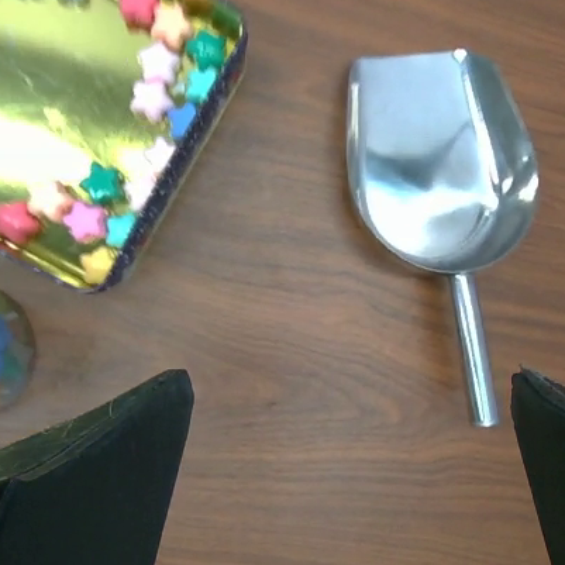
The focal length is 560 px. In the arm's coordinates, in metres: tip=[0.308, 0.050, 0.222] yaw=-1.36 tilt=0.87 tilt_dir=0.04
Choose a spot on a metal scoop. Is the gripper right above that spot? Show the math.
Metal scoop: at (441, 179)
Going straight down, the gripper lands at: (286, 334)
Error right in the picture ≈ 0.098 m
Error up in the picture ≈ 0.100 m
Picture right, in the arm's axes = (cos(yaw), sin(yaw)) = (cos(-1.36), sin(-1.36)) = (0.209, -0.978)
Picture up, in the arm's axes = (-sin(yaw), cos(yaw)) = (0.978, 0.209)
Move = error right × picture right + error up × picture up = 0.098 × (0.209, -0.978) + 0.100 × (0.978, 0.209) = (0.118, -0.075) m
Target = tip + move = (0.308, 0.050) + (0.118, -0.075) = (0.426, -0.025) m
Length of the move = √(0.118² + (-0.075)²) = 0.140 m
Lined up (within 0.02 m)? 0.140 ≥ 0.02, so no
